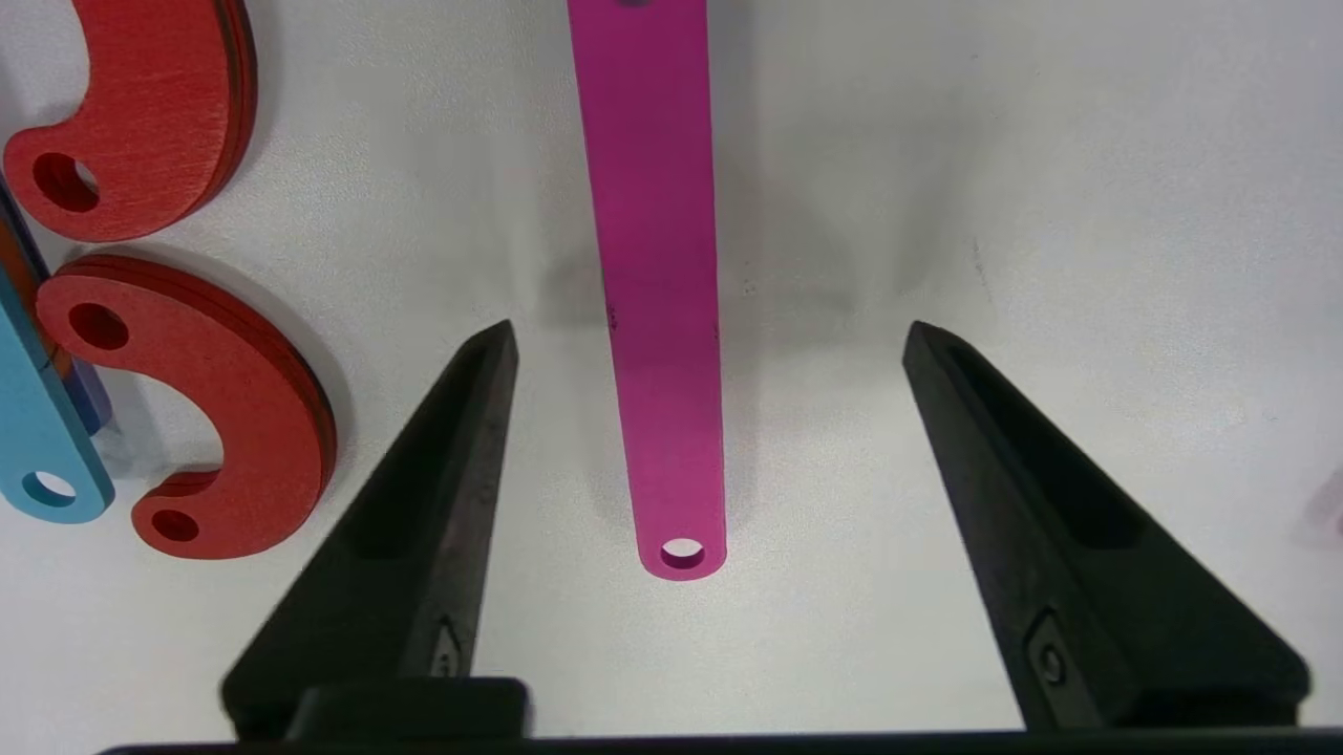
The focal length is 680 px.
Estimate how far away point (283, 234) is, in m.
0.12
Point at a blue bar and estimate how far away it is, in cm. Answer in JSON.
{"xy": [36, 440], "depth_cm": 13.3}
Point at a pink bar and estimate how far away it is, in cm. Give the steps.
Location: (657, 283)
Opposite edges: (604, 291), (716, 286)
Apparent span = √((716 - 604)² + (291 - 286)²) = 112 px
Actual span ≈ 1.9 cm
Depth = focal length × actual span / apparent span = 680 × 1.9 / 112 = 11.5 cm
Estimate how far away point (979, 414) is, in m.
0.10
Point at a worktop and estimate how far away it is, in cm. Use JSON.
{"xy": [1049, 158], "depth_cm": 11.8}
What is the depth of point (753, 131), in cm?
11.5
